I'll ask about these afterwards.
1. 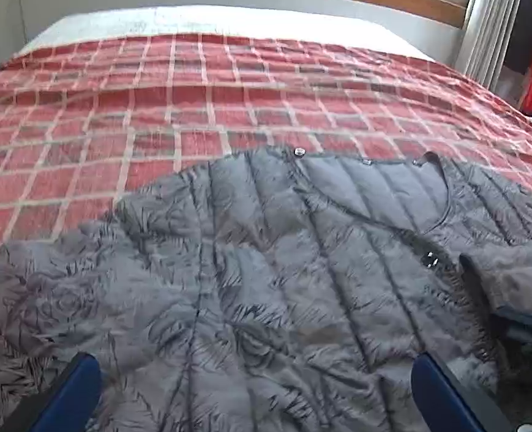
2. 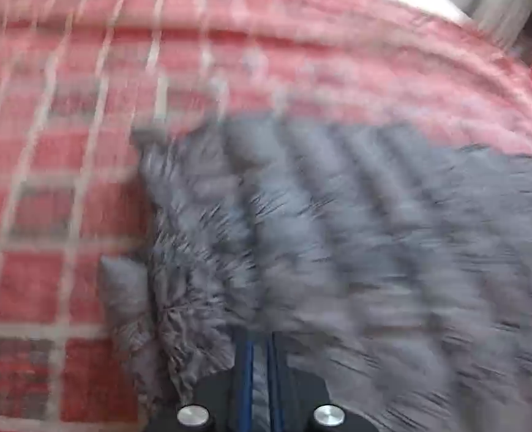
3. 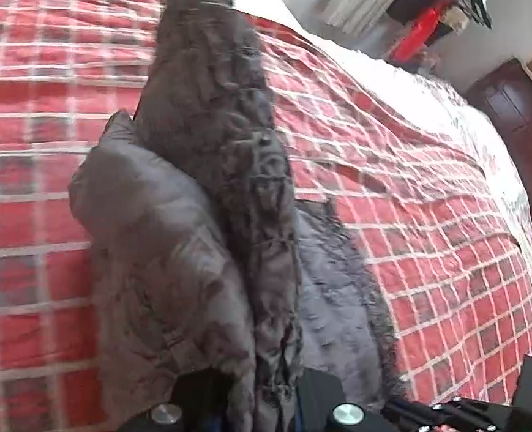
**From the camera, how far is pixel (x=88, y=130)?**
about 35.1 cm

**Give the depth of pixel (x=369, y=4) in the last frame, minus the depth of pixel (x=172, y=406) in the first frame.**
168.0 cm

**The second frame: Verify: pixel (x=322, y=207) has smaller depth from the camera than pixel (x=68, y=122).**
yes

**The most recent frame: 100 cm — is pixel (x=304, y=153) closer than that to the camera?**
yes

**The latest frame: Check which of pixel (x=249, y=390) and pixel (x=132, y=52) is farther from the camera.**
pixel (x=132, y=52)

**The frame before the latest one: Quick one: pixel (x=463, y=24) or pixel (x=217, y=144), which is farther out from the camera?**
pixel (x=463, y=24)

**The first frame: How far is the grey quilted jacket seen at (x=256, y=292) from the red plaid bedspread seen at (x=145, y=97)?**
about 32.1 cm

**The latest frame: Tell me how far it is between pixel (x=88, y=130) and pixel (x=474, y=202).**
about 68.8 cm

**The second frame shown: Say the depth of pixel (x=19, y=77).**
about 26.8 cm

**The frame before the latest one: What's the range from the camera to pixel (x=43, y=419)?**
about 13.7 cm

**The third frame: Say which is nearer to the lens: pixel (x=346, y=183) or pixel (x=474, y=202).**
pixel (x=346, y=183)

